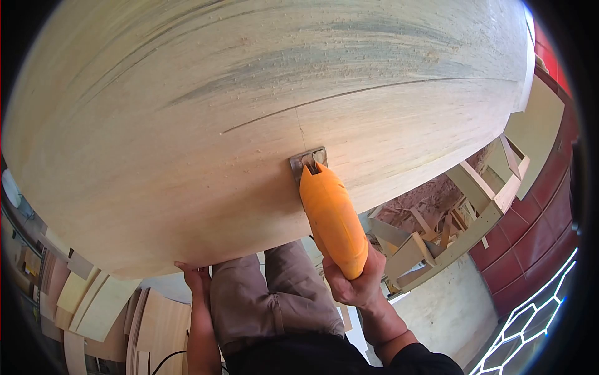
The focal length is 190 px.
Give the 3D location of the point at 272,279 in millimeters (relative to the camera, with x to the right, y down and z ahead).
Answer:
(-58, 296, 553)

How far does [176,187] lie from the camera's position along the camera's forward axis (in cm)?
28.7

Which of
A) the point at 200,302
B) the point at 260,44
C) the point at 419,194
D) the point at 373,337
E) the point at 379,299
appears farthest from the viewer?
the point at 419,194

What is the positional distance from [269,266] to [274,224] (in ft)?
0.790

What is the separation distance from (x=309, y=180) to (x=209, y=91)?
0.183m

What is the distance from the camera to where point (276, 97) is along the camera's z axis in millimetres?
231

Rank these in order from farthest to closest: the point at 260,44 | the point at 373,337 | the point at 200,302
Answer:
1. the point at 200,302
2. the point at 373,337
3. the point at 260,44

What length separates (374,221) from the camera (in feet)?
5.451

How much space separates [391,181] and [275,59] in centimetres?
39.8

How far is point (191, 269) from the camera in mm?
491

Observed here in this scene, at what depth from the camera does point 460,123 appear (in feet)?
1.169

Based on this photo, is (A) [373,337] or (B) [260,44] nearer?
(B) [260,44]

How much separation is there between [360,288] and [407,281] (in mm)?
1463

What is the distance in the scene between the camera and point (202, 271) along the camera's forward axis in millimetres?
514

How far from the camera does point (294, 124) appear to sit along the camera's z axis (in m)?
0.267

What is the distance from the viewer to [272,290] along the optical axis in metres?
0.526

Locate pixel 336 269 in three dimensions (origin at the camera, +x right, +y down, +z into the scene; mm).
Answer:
(58, 110, 228)

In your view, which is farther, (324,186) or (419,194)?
(419,194)

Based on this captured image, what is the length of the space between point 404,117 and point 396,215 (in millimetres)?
1995

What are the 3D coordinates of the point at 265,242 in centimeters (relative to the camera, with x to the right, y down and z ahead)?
(-6.7, 15.0, 48.6)

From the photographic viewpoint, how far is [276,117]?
253mm

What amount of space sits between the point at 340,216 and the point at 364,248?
47mm

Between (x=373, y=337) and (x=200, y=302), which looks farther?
(x=200, y=302)
